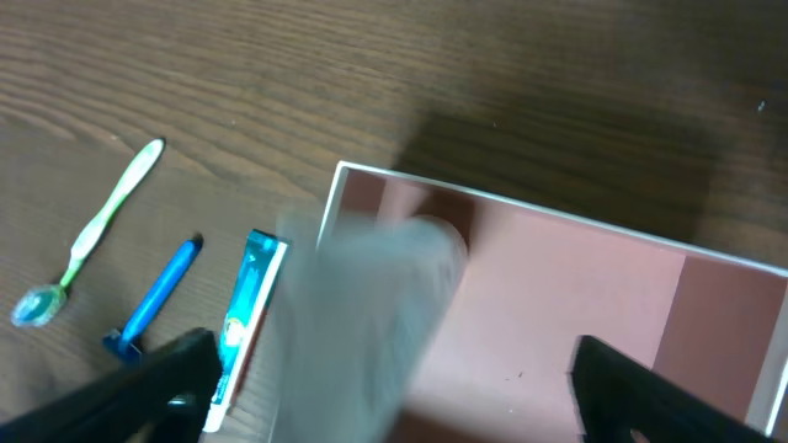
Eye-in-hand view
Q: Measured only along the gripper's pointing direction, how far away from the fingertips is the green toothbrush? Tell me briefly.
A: Close to 182 millimeters.
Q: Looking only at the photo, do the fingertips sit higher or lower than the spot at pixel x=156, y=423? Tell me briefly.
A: The fingertips are higher in the photo.
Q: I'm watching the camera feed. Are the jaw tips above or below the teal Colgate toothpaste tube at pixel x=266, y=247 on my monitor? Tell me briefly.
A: In the photo, the jaw tips are below the teal Colgate toothpaste tube at pixel x=266, y=247.
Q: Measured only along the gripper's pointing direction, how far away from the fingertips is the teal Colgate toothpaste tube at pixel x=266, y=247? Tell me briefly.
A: Close to 176 millimeters.
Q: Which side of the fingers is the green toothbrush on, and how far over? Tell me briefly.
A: Estimate: 278 millimeters left.
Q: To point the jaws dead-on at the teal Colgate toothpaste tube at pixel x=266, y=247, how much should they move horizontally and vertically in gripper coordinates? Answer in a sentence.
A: The gripper should go 89 millimeters left and 64 millimeters down.
